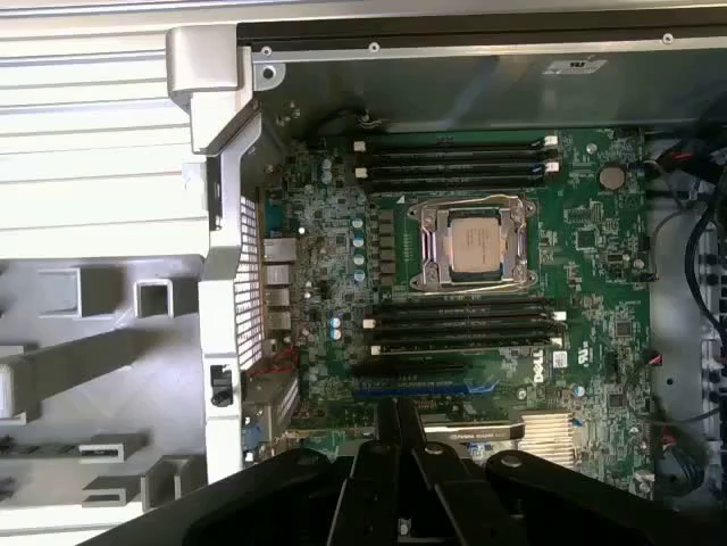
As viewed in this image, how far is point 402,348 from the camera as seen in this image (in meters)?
0.346

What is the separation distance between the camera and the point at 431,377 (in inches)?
14.16

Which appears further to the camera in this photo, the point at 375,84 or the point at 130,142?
the point at 130,142

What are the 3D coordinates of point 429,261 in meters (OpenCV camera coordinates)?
(0.053, -0.014, 0.354)

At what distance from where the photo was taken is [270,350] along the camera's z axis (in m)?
0.332

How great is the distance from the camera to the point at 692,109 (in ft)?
1.043

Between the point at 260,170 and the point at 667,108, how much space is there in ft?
0.943

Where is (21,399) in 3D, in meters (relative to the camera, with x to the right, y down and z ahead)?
(-0.187, 0.067, 0.242)

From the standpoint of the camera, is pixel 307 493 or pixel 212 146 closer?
pixel 307 493

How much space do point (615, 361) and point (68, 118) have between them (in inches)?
19.69

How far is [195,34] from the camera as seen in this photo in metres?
0.208

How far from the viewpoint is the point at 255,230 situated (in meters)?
0.317

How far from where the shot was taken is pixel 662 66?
0.790 feet

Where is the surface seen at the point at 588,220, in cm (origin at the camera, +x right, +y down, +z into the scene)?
(18.1, -4.6, 35.6)

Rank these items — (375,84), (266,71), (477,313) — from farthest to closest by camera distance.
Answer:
(477,313)
(375,84)
(266,71)

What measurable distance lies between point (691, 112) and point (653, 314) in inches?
6.07

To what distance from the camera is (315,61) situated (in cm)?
20.9

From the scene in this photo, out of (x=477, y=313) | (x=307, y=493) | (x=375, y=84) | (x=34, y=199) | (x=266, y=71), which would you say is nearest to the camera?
(x=307, y=493)

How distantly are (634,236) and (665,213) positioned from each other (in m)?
0.030

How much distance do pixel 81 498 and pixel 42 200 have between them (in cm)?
25.5

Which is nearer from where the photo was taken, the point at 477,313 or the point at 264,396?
the point at 264,396

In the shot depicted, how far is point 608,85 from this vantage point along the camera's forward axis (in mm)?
270

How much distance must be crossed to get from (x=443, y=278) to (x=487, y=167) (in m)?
0.095
